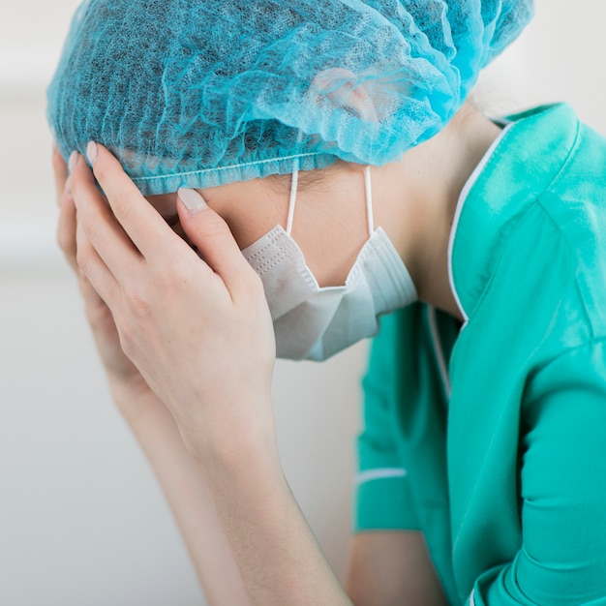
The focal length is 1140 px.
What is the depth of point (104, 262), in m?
0.629
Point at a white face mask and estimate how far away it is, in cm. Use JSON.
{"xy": [327, 305], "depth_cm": 63.3}
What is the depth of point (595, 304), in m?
0.557
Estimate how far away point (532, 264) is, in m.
0.589
